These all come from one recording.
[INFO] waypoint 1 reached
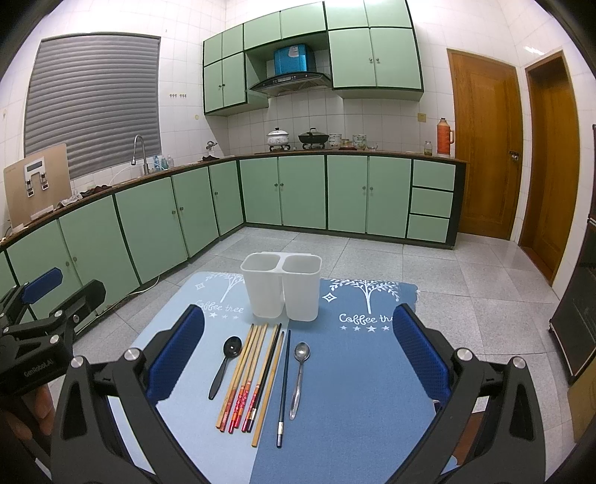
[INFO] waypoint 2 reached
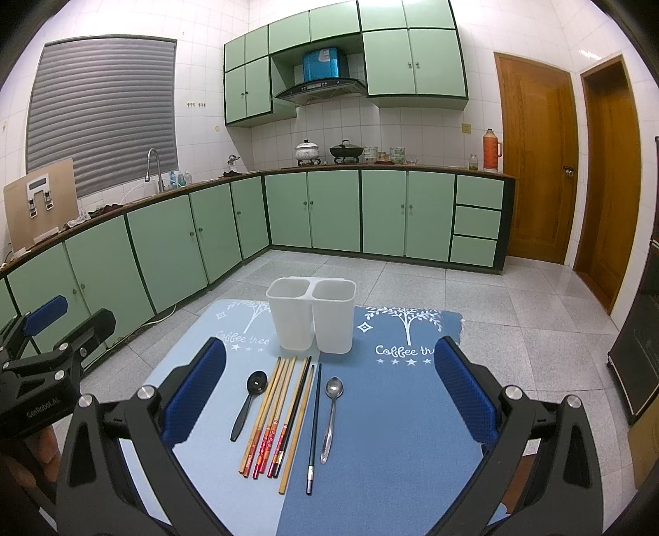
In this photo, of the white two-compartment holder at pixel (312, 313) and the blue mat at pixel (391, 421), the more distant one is the white two-compartment holder.
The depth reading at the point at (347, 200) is 2005 millimetres.
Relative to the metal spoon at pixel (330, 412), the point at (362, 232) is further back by 1737 millimetres.
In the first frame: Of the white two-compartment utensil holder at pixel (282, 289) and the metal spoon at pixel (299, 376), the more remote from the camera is the white two-compartment utensil holder.
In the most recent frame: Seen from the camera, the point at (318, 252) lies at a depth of 2327 millimetres.
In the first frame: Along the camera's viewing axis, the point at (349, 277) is 1507 millimetres out.
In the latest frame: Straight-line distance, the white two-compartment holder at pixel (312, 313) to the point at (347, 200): 1703 millimetres.
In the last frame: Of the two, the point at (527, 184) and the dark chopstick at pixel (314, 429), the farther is the point at (527, 184).
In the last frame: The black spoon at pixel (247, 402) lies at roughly 346 millimetres from the camera.
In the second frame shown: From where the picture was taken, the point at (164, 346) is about 1183 millimetres away.
